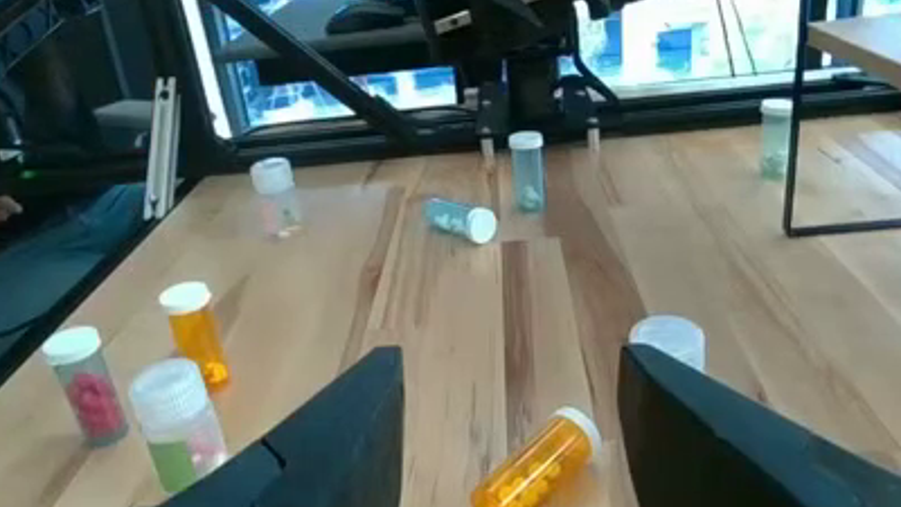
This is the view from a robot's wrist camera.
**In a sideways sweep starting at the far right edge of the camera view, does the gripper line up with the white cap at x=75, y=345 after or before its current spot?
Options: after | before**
after

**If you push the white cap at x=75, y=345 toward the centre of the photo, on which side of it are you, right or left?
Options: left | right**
left

